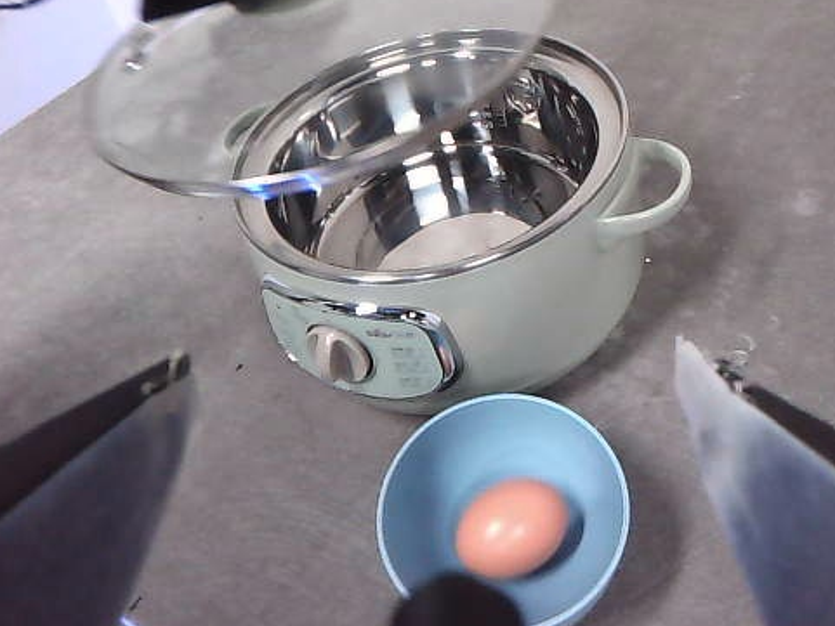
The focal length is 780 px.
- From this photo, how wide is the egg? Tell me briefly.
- Maybe 5.5 cm.
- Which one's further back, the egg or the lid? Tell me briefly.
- The lid sits farther back.
